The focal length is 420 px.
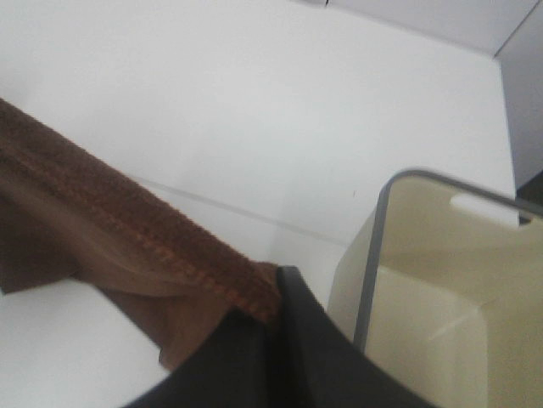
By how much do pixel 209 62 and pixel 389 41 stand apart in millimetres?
378

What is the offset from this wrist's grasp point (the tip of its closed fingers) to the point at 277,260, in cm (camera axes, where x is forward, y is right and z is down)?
(45.5, 0.8, 6.5)

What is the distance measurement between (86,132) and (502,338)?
0.616 metres

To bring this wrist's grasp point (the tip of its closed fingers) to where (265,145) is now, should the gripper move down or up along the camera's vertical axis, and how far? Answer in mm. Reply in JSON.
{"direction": "up", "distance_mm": 101}

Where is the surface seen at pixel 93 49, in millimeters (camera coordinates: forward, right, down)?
(722, -300, -235)

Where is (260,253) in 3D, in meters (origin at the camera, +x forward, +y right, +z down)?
(0.576, -0.015, 0.087)

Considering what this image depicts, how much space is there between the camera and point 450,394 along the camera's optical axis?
1.637ft

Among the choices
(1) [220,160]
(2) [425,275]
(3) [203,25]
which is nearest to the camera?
(2) [425,275]

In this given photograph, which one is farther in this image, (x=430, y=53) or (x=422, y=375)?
(x=430, y=53)

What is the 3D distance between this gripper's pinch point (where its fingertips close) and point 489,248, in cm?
40.7

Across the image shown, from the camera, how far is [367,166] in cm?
68.6

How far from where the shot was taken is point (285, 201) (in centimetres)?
62.7

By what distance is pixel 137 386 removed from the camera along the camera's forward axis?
1.529ft

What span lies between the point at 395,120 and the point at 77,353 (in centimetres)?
59.5

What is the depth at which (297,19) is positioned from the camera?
0.864 metres

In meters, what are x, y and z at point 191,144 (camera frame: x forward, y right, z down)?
(0.653, -0.124, -0.068)

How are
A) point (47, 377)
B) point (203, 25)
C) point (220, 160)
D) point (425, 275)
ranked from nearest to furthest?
point (47, 377), point (425, 275), point (220, 160), point (203, 25)

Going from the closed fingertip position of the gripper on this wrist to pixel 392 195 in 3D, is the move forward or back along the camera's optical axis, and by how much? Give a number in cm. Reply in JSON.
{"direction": "forward", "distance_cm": 28.3}

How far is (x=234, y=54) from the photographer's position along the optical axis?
2.540 feet

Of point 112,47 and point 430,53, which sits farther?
point 430,53

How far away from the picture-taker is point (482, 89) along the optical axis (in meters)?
0.839

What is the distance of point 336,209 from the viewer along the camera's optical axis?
2.083 ft

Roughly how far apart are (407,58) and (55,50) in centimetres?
64.2

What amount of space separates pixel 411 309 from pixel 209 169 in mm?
339

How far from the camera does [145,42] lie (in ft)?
2.472

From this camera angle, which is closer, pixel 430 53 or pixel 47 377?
pixel 47 377

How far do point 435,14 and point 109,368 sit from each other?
842 millimetres
